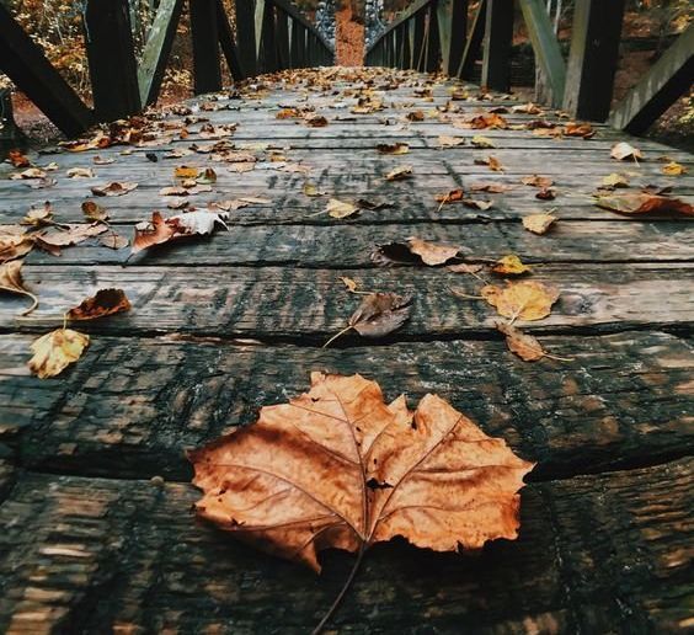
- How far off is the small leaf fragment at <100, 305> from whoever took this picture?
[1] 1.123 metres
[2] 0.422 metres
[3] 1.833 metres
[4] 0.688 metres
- 4
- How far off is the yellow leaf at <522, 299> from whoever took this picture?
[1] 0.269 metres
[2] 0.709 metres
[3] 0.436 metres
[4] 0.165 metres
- 2
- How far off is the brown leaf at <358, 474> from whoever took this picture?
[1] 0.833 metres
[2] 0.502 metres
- 2
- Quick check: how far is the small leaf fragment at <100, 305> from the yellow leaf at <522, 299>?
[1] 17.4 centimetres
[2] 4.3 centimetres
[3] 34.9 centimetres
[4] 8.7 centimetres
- 3
